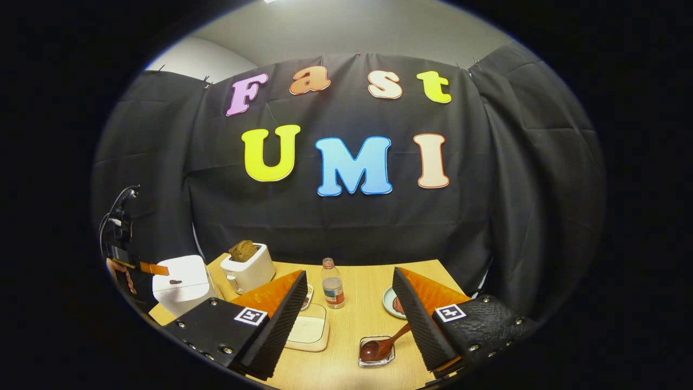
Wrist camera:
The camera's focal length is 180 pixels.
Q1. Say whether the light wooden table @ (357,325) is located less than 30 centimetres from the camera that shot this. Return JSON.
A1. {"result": false}

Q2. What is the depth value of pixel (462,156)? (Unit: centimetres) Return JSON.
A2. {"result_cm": 74.7}

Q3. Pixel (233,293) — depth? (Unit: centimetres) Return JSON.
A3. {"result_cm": 47.4}

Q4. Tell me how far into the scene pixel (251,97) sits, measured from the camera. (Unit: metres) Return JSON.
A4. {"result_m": 0.721}

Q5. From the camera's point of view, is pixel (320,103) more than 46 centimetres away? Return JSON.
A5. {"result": true}

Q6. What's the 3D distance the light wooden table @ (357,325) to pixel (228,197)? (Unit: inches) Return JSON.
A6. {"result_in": 35.1}

